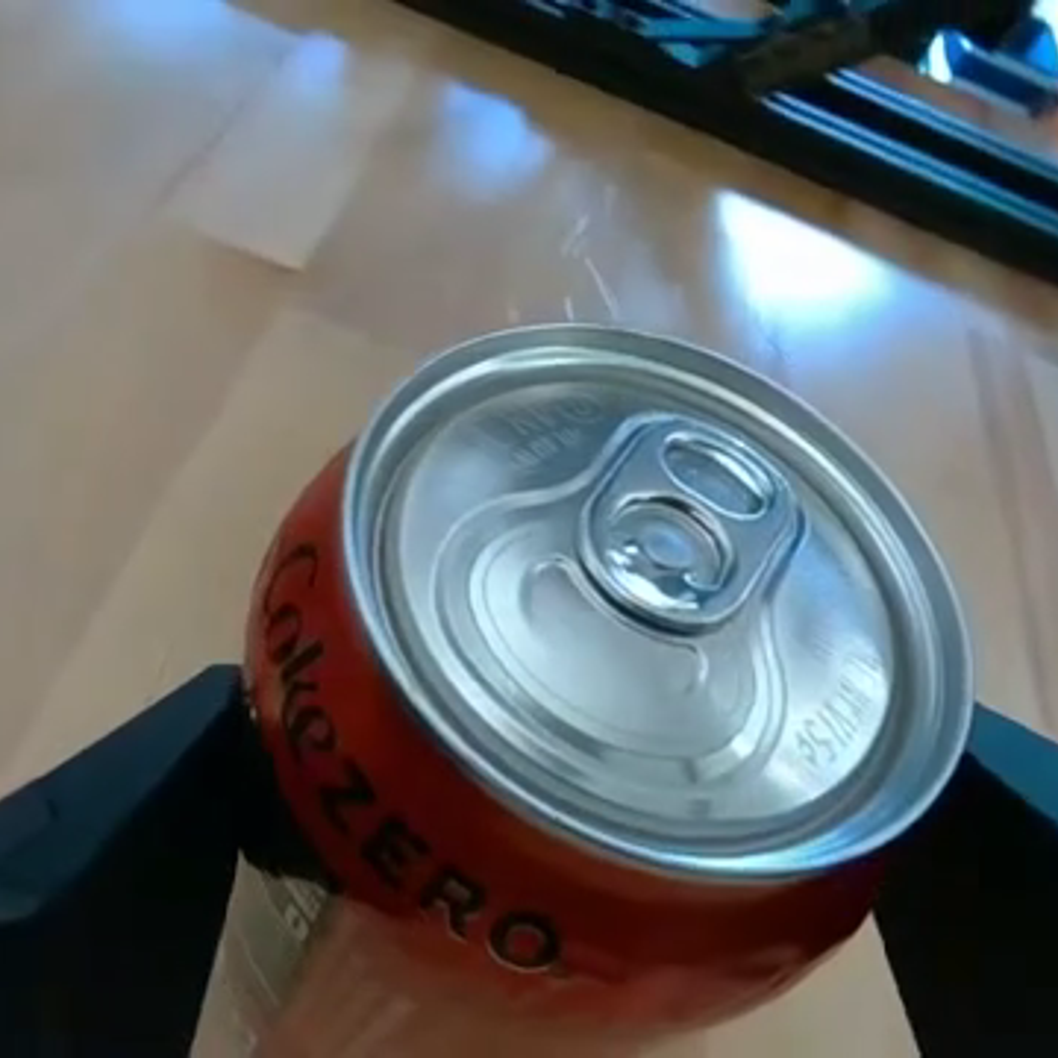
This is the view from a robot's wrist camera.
### i want the lid at (x=653, y=586) where the can at (x=606, y=648) is. how far left/right, up/down and forward/back in camera terms? A rough figure will do.
5 millimeters left, then 5 millimeters down, then 3 millimeters back

### In the robot's view, is the lid narrower than 100 millimeters?
[1] Yes [2] No
[1] Yes

